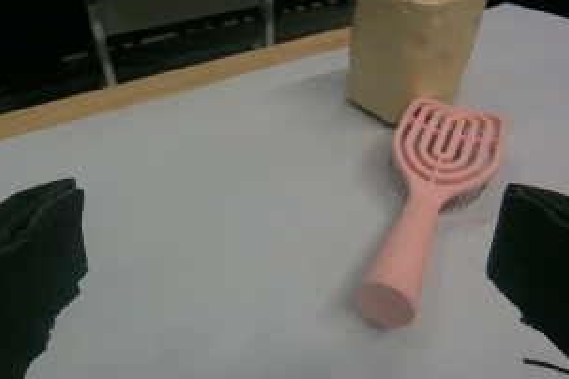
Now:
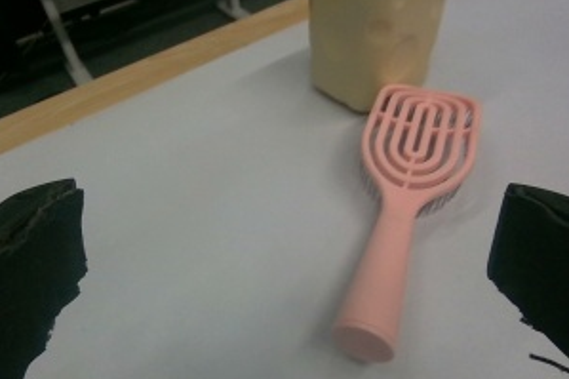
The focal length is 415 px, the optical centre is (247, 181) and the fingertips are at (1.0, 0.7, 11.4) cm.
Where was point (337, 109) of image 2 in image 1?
[369, 120]
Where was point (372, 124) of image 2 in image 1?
[403, 127]
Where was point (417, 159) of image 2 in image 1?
[444, 159]
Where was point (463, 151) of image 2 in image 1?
[488, 157]
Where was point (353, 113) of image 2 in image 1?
[384, 124]
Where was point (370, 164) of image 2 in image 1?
[399, 159]
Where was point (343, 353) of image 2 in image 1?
[364, 317]
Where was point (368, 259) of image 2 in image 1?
[393, 238]
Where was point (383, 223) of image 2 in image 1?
[409, 209]
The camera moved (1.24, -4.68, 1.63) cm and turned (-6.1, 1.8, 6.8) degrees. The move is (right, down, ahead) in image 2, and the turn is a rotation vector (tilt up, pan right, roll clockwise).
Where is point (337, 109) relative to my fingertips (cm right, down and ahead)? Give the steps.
Same point in image 1: (369, 120)
Lens distortion: small
With the camera's turn undone = (369, 120) rotated by (6.1, -1.8, -6.8) degrees = (347, 61)
Shift in y = 61 - 109 = -48 px
Pixels from centre = 61 - 181 = -120 px
Depth = (focal length * move down - pixels from centre * move ahead) / shift = (415 * (-4.68) - (-120) * 1.63) / (-48) = (-1942.2 - (-195.6)) / (-48) = -1746.6 / (-48) = 36.4 cm
Right of the camera = (x - centre x) * depth / focal length = (337 - 247) * 36.4 / 415 = 7.9 cm
Down from the camera = (y - centre y) * depth / focal length = (109 - 181) * 36.4 / 415 = -6.3 cm
From the fingertips = (right, down, depth) - fingertips = (7.9, -6.3, 36.4) - (1.0, 0.7, 11.4) = (6.9, -7.0, 25.0) cm
Would closing now pinch that exact spot? no
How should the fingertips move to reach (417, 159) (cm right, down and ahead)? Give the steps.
Same point in image 1: (444, 159)
Lens distortion: small
With the camera's turn undone = (444, 159) rotated by (6.1, -1.8, -6.8) degrees = (424, 92)
Shift in y = 92 - 159 = -67 px
Pixels from centre = 92 - 181 = -89 px
Depth = (focal length * move down - pixels from centre * move ahead) / shift = (415 * (-4.68) - (-89) * 1.63) / (-67) = (-1942.2 - (-145.07)) / (-67) = -1797.13 / (-67) = 26.8 cm
Right of the camera = (x - centre x) * depth / focal length = (417 - 247) * 26.8 / 415 = 11.0 cm
Down from the camera = (y - centre y) * depth / focal length = (159 - 181) * 26.8 / 415 = -1.4 cm
From the fingertips = (right, down, depth) - fingertips = (11.0, -1.4, 26.8) - (1.0, 0.7, 11.4) = (10.0, -2.1, 15.4) cm
Would closing now pinch that exact spot? no
